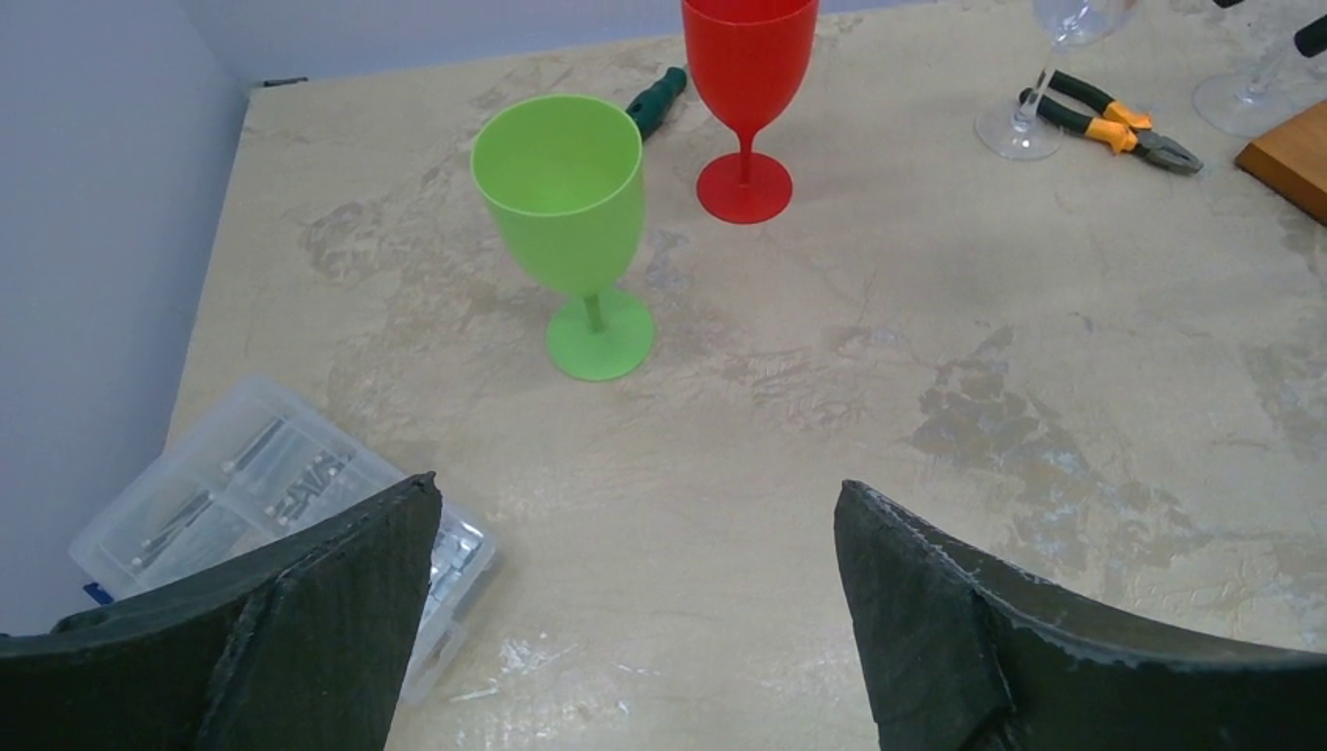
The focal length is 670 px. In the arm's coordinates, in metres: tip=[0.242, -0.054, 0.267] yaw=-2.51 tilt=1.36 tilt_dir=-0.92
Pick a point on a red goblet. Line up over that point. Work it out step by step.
Red goblet: at (748, 35)
Going straight down, the gripper lands at: (682, 653)
Gap right in the image ≈ 0.044 m
Gap up in the image ≈ 0.296 m
Image right, in the arm's axes = (cos(yaw), sin(yaw)) = (cos(-2.51), sin(-2.51)) = (-0.807, -0.590)
Image up, in the arm's axes = (-sin(yaw), cos(yaw)) = (0.590, -0.807)
Move = gap right × image right + gap up × image up = 0.044 × (-0.807, -0.590) + 0.296 × (0.590, -0.807) = (0.139, -0.265) m
Goal = tip + move = (0.242, -0.054) + (0.139, -0.265) = (0.381, -0.319) m
Length of the move = √(0.139² + (-0.265)²) = 0.299 m
Lined up to begin with (within 0.02 m)? 0.299 ≥ 0.02, so no
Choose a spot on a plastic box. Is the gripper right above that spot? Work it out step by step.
Plastic box: at (265, 470)
Going straight down, the gripper lands at: (682, 653)
Gap right in the image ≈ -0.258 m
Gap up in the image ≈ 0.105 m
Image right, in the arm's axes = (cos(yaw), sin(yaw)) = (cos(-2.51), sin(-2.51)) = (-0.807, -0.590)
Image up, in the arm's axes = (-sin(yaw), cos(yaw)) = (0.590, -0.807)
Move = gap right × image right + gap up × image up = -0.258 × (-0.807, -0.590) + 0.105 × (0.590, -0.807) = (0.270, 0.067) m
Goal = tip + move = (0.242, -0.054) + (0.270, 0.067) = (0.512, 0.013) m
Length of the move = √(0.270² + 0.067²) = 0.278 m
Lined up (within 0.02 m)? 0.278 ≥ 0.02, so no
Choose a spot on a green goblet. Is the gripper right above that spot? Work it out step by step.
Green goblet: at (554, 160)
Going straight down, the gripper lands at: (682, 653)
Gap right in the image ≈ -0.063 m
Gap up in the image ≈ 0.233 m
Image right, in the arm's axes = (cos(yaw), sin(yaw)) = (cos(-2.51), sin(-2.51)) = (-0.807, -0.590)
Image up, in the arm's axes = (-sin(yaw), cos(yaw)) = (0.590, -0.807)
Move = gap right × image right + gap up × image up = -0.063 × (-0.807, -0.590) + 0.233 × (0.590, -0.807) = (0.188, -0.151) m
Goal = tip + move = (0.242, -0.054) + (0.188, -0.151) = (0.430, -0.205) m
Length of the move = √(0.188² + (-0.151)²) = 0.241 m
Lined up (within 0.02 m)? 0.241 ≥ 0.02, so no
